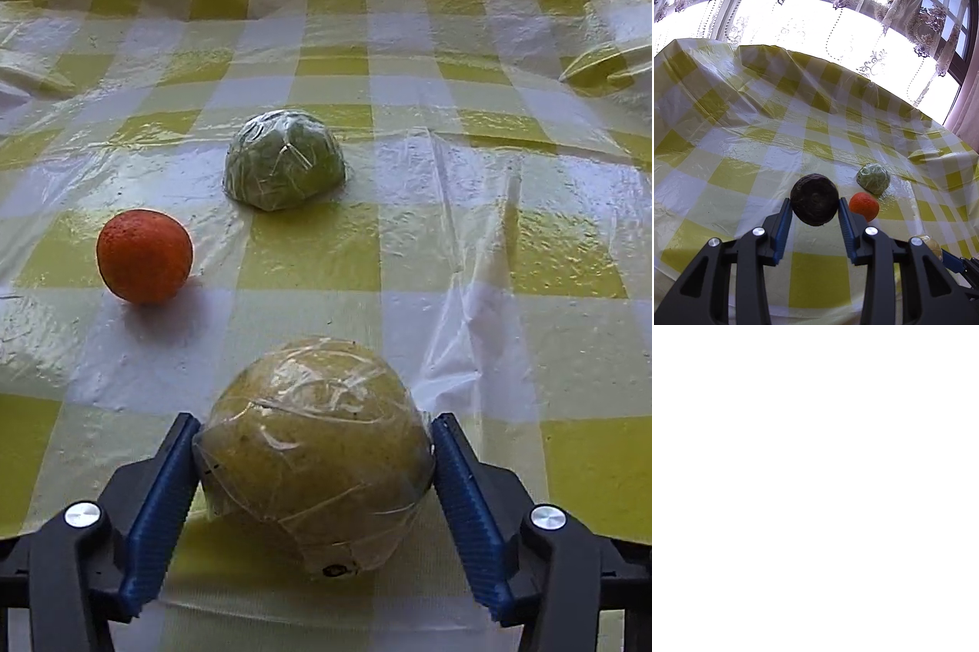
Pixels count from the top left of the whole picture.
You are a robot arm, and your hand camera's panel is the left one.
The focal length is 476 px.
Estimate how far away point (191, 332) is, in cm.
17.1
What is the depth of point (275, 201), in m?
0.207
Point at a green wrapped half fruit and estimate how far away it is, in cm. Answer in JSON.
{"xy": [285, 162], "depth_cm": 20.0}
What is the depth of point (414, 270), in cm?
18.6
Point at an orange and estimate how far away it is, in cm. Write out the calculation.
Pixel: (144, 256)
Opposite edges: (144, 208), (144, 306)
Apparent size = 306 - 208 = 98 px
Physical size ≈ 3.7 cm
Distance from the camera = focal length × physical size / apparent size = 476 × 3.7 / 98 = 18.0 cm
